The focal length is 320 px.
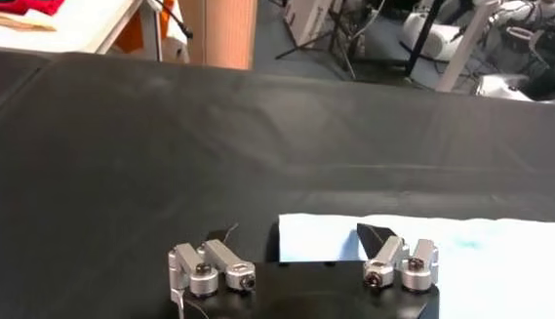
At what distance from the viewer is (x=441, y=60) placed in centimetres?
262.1

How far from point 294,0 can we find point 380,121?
8.638 feet

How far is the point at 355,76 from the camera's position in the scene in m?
2.17

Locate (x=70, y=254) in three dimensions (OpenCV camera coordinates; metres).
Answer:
(-0.128, 0.058, 0.201)

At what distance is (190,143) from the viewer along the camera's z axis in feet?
0.94

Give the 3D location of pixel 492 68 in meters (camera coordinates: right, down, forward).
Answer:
(1.954, -0.824, 2.823)

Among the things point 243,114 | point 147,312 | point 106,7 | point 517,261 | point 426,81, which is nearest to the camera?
point 147,312

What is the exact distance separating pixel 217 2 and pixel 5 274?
1496 millimetres

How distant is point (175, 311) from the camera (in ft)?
0.61

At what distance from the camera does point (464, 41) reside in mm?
1513

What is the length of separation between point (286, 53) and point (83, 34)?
1952mm

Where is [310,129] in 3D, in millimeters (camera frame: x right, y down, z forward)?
(34, -31, 327)

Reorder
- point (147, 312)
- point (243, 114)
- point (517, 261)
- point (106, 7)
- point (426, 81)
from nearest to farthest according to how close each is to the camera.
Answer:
point (147, 312)
point (517, 261)
point (243, 114)
point (106, 7)
point (426, 81)

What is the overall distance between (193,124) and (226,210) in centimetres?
10.6

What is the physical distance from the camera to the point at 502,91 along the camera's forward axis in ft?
5.81

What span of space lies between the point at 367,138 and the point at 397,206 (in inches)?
3.51

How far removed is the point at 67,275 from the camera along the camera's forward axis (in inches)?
7.54

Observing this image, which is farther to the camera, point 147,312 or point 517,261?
point 517,261

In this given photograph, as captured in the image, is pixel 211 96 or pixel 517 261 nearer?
pixel 517 261

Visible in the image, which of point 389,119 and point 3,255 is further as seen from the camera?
point 389,119

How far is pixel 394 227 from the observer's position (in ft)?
0.85

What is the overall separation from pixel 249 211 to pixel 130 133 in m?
0.13

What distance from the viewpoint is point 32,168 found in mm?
245
